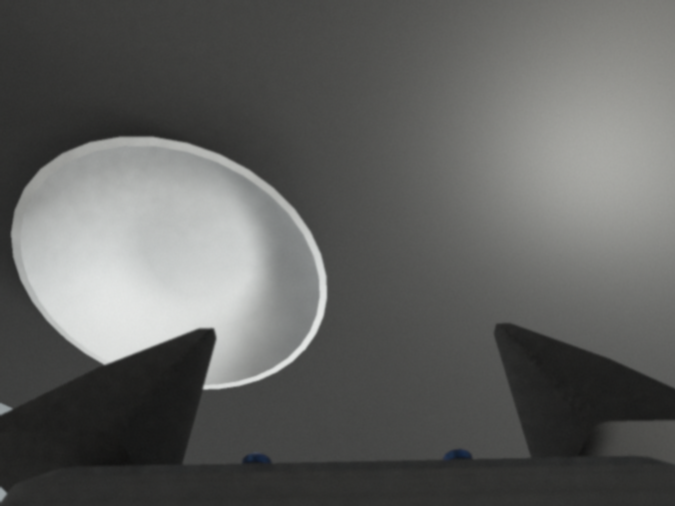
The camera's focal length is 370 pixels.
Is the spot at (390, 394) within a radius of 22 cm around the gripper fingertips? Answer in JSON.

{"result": true}

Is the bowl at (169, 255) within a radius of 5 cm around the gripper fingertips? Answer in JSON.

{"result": false}

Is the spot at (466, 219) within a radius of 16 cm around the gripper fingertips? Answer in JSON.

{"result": true}

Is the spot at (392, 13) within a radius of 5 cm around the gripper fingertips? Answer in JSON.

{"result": false}

